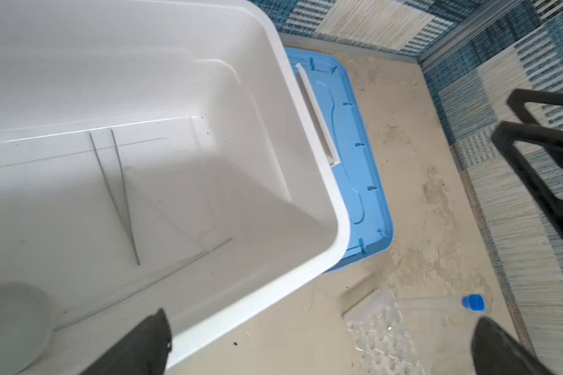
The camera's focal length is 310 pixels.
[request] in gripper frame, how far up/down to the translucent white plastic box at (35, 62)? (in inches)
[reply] Shift 1.7 inches up.
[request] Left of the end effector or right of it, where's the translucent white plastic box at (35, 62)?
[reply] Left!
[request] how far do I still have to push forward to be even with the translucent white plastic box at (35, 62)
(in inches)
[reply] 7.1 inches or so.
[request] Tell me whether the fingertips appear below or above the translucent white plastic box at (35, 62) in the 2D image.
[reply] The fingertips appear below the translucent white plastic box at (35, 62) in the 2D image.
